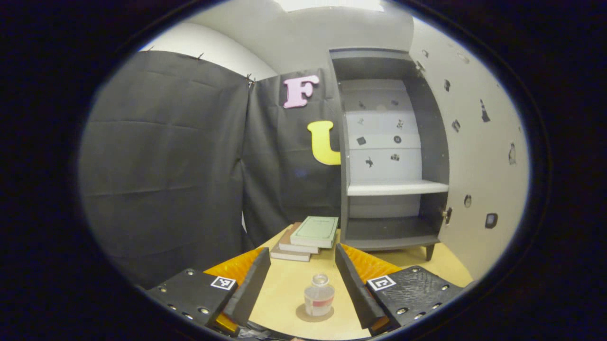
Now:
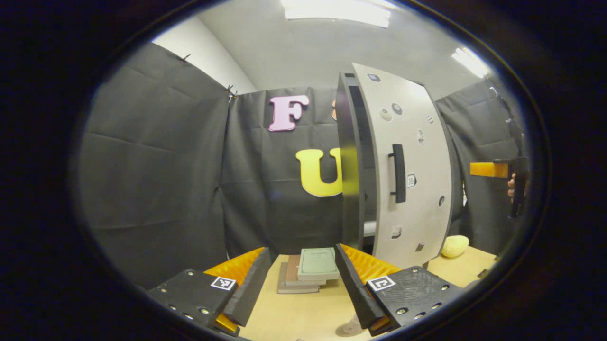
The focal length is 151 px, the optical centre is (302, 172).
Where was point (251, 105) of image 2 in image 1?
[267, 88]
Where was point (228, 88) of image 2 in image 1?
[247, 76]
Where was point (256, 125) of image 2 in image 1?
[273, 104]
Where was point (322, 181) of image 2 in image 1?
[332, 149]
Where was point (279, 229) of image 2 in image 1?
[291, 196]
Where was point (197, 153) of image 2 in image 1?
[221, 130]
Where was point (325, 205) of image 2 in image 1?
[334, 173]
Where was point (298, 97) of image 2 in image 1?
[309, 78]
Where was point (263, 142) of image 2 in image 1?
[279, 118]
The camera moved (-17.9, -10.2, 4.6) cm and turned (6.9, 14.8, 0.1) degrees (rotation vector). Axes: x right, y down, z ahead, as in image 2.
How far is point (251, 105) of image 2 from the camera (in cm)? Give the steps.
Same point in image 1: (267, 88)
Lens distortion: too large to triangulate
Estimated depth ≈ 103.4 cm
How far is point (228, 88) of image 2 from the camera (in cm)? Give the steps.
Same point in image 1: (247, 76)
Lens distortion: too large to triangulate
Estimated depth ≈ 103.4 cm
